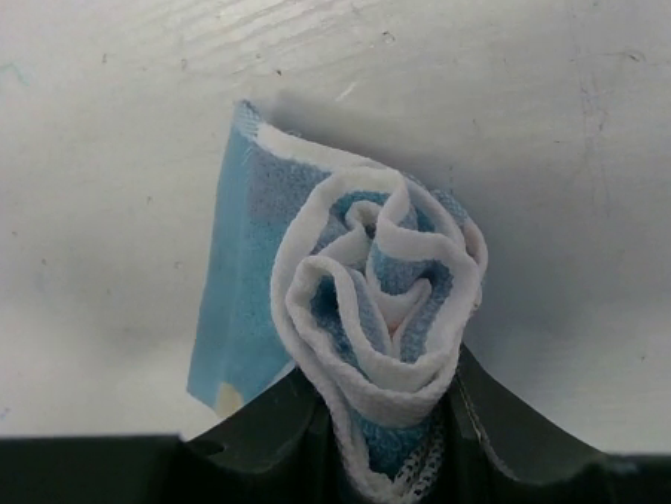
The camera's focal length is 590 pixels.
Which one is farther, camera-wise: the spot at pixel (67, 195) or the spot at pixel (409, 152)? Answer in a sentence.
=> Seen from the camera, of the spot at pixel (67, 195) and the spot at pixel (409, 152) the further one is the spot at pixel (67, 195).
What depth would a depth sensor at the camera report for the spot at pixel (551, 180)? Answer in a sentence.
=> The distance from the camera to the spot at pixel (551, 180) is 14.7 cm.
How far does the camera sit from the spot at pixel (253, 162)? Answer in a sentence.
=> From the lens, the spot at pixel (253, 162) is about 16.0 cm away.
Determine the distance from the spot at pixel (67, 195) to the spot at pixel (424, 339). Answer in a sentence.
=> The distance from the spot at pixel (67, 195) to the spot at pixel (424, 339) is 17.0 cm.
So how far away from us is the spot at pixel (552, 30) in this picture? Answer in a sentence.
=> Relative to the camera, the spot at pixel (552, 30) sits at a depth of 13.2 cm.
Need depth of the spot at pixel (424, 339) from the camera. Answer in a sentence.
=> In this image, the depth of the spot at pixel (424, 339) is roughly 11.0 cm.
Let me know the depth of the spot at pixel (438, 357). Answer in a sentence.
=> The estimated depth of the spot at pixel (438, 357) from the camera is 10.5 cm.
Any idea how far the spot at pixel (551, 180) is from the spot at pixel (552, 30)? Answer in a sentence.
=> A straight line from the spot at pixel (551, 180) to the spot at pixel (552, 30) would be 3.7 cm long.
